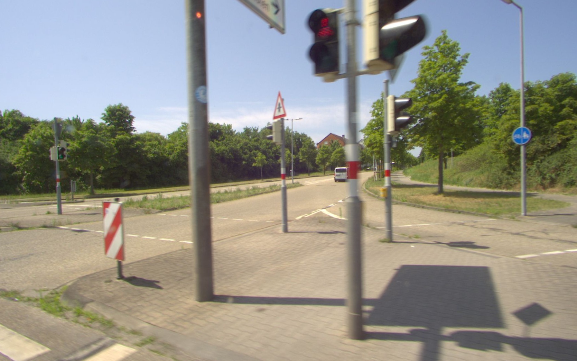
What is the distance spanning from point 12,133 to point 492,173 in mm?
53497

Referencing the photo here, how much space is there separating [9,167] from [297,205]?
38.3 meters

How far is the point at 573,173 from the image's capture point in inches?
787

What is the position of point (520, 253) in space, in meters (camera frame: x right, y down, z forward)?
(4.54, 1.38, 6.78)

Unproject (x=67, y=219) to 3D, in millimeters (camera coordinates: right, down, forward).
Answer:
(-7713, 1327, 11661)

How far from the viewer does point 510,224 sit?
11017 millimetres

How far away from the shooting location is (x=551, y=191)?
19.9m

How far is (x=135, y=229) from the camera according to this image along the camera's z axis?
10.1 metres

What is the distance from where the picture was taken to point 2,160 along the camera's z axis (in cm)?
3882

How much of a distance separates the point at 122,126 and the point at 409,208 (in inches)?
1579

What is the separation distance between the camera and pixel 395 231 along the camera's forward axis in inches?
381

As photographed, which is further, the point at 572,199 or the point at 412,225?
the point at 572,199

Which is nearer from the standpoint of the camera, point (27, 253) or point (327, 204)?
point (27, 253)

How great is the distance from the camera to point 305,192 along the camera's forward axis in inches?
1121

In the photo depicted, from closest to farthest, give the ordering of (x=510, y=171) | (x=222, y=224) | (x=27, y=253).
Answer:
(x=27, y=253) < (x=222, y=224) < (x=510, y=171)

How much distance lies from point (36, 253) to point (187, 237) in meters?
3.15

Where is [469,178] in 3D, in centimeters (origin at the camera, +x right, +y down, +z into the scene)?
(1515, -16, 2878)

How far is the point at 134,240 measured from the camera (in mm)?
8286

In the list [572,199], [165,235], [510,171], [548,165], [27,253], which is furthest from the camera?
[510,171]

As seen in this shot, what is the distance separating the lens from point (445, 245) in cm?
759

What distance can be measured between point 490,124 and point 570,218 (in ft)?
151

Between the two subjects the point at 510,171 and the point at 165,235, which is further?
the point at 510,171

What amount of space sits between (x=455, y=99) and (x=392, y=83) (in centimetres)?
1969
